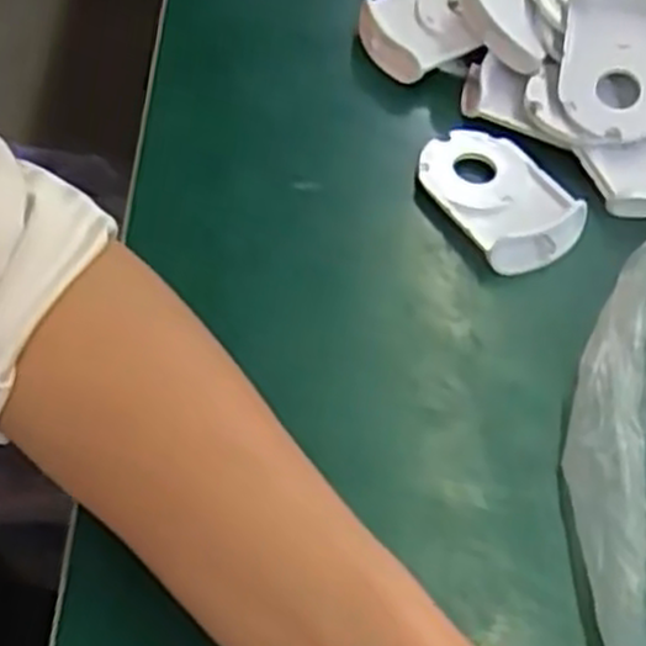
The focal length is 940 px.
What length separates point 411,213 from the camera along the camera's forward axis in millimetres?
440

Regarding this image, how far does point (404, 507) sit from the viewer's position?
0.36m

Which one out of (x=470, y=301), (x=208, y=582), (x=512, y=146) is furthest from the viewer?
(x=512, y=146)

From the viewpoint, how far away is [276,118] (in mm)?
468

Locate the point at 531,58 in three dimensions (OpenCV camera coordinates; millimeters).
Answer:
(106, -134, 468)

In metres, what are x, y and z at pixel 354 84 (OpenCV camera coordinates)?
(0.017, -0.127, 0.498)

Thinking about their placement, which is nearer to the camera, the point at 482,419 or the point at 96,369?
the point at 96,369

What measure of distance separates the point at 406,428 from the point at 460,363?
4.0cm

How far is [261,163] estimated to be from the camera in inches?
17.62

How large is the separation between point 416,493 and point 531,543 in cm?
4.7

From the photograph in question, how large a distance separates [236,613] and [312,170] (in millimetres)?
230

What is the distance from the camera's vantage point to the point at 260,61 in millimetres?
497

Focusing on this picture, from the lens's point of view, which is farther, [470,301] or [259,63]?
[259,63]

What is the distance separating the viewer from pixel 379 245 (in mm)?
429

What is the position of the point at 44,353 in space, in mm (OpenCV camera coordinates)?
(-90, 10, 312)

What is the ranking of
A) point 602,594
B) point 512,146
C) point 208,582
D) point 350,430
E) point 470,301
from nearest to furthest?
point 208,582
point 602,594
point 350,430
point 470,301
point 512,146

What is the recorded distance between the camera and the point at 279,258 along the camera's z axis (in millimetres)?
421

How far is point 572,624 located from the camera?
33.5 centimetres

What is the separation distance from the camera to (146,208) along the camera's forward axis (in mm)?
435

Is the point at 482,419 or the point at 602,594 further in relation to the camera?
the point at 482,419

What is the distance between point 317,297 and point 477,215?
3.46 inches

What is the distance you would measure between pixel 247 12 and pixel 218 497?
1.063 ft

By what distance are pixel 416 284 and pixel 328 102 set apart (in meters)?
0.12
